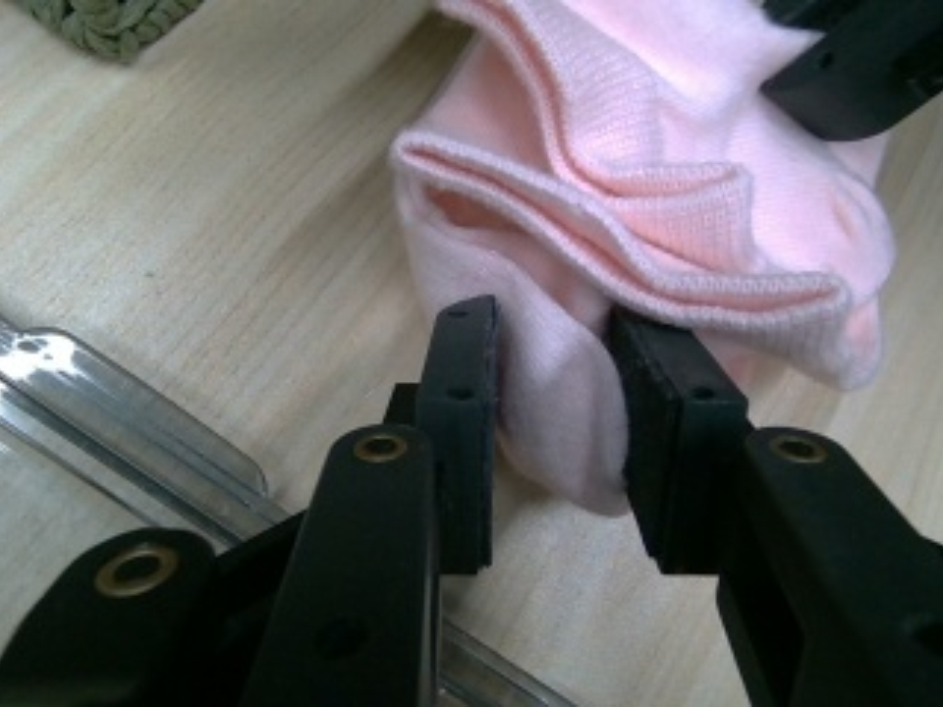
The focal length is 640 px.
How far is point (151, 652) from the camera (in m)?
0.048
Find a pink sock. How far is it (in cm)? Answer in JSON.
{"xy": [611, 184], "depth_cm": 9.0}
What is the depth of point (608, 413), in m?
0.090
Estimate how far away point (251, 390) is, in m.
0.107
